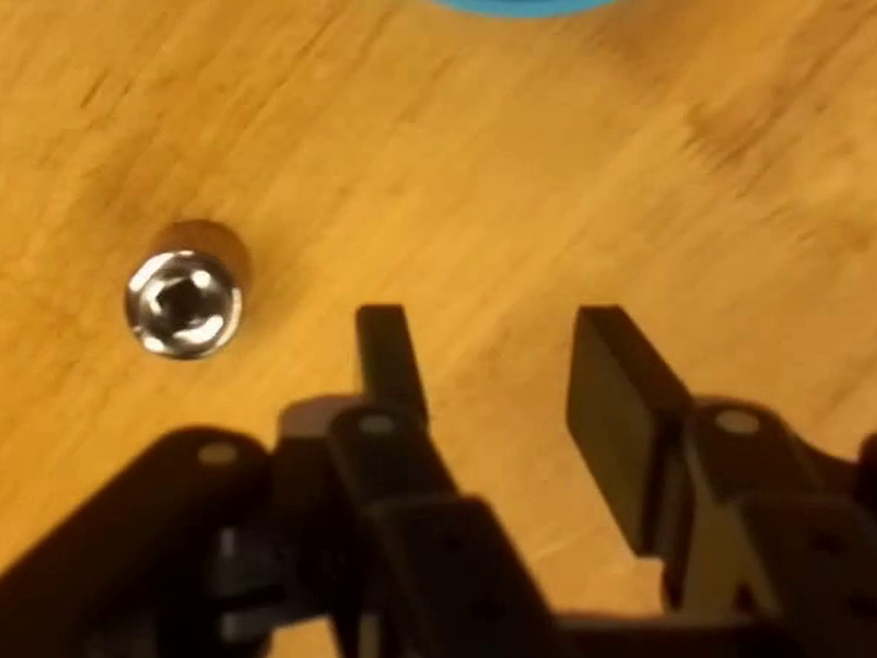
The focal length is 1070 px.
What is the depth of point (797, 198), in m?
0.26
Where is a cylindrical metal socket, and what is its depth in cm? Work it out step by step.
Pixel: (187, 288)
Edges: (171, 358), (200, 222)
Size in the image = √((200 - 171)² + (358 - 222)²) = 139 px
Real size ≈ 3.3 cm
Depth = focal length · real size / size in the image = 1070 · 3.3 / 139 = 25.4 cm
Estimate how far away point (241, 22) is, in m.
0.25
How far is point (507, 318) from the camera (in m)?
0.27
